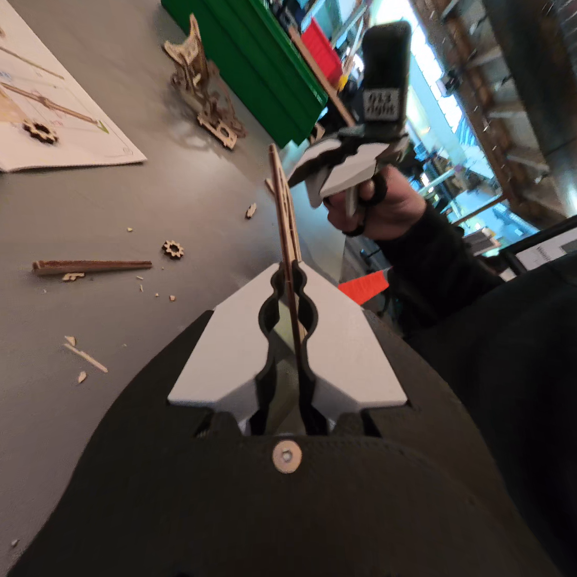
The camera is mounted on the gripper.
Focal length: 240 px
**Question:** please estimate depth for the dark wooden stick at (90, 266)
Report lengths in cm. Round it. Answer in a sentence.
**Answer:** From where the picture was taken, the dark wooden stick at (90, 266) is about 12 cm away.

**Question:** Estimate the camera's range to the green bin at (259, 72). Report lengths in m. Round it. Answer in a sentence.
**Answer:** The range from the camera to the green bin at (259, 72) is 0.39 m.

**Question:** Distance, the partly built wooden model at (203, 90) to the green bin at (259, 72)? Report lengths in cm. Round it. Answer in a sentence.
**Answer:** In the real scene, the partly built wooden model at (203, 90) and the green bin at (259, 72) are separated by 18 cm, point to point.

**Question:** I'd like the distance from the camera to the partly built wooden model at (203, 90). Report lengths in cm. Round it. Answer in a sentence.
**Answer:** The camera is separated from the partly built wooden model at (203, 90) by 28 cm.

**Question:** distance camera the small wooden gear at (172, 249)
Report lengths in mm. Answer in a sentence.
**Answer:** Along the camera's viewing axis, the small wooden gear at (172, 249) is 174 mm out.

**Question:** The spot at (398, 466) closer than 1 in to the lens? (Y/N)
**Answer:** N.

